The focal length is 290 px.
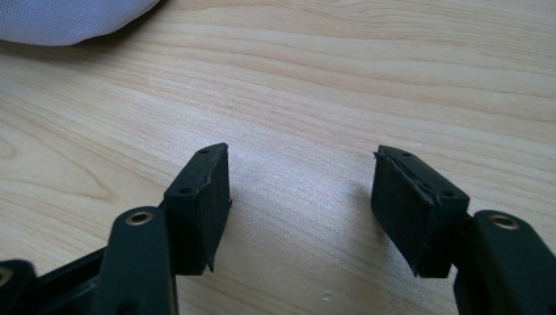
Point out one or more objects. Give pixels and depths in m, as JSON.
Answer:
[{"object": "pouch", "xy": [72, 20], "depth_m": 0.121}]

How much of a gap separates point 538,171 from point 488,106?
0.034m

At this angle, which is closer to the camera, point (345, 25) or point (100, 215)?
point (100, 215)

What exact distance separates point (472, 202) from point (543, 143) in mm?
48

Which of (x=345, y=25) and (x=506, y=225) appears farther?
(x=345, y=25)

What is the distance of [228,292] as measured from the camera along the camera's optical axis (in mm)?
91

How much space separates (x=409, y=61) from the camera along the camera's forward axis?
0.144 metres

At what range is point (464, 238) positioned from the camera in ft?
0.212

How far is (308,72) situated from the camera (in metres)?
0.140

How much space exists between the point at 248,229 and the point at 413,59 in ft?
0.388

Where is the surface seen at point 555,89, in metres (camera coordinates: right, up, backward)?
(0.133, 0.032, -0.136)

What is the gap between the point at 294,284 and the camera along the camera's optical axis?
0.093 meters

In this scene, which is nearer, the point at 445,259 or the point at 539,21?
the point at 445,259

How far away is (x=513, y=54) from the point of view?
14.8 centimetres

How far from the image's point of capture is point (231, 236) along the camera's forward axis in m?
0.100

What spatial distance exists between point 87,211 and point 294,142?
0.272ft

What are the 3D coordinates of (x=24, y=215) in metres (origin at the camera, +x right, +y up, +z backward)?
(-0.092, -0.021, -0.103)

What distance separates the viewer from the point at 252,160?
116mm
